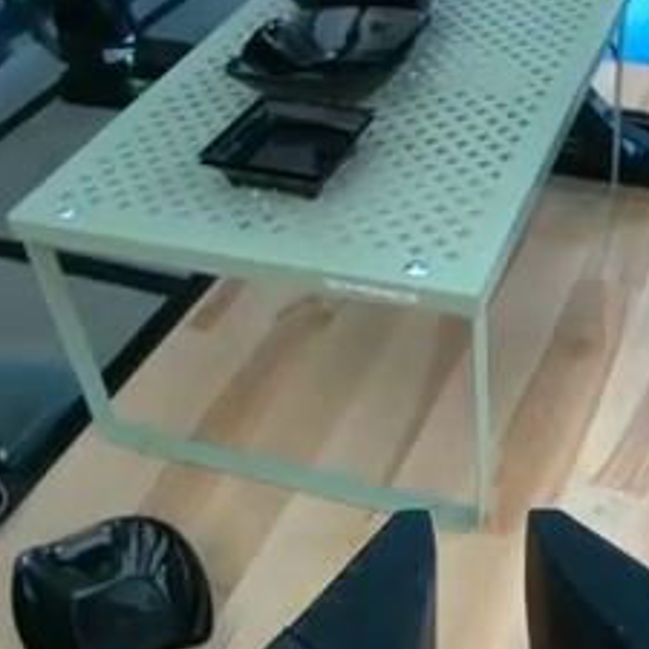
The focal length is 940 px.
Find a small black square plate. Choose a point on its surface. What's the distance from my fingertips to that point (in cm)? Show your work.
Where the fingertips would meet: pixel (500, 560), depth ≈ 10.9 cm
Small black square plate: pixel (284, 145), depth ≈ 43.4 cm
Forward = object depth − fingertip depth = 43.4 − 10.9 = 32.5 cm
Right of the fingertips ≈ -6.9 cm
Down from the fingertips ≈ -13.6 cm
Total distance = √(forward² + right² + down²) = √(32.5² + (-6.9)² + (-13.6)²) = 35.9 cm
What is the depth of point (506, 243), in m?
0.389
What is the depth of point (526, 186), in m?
0.416
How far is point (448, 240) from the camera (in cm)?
39.1
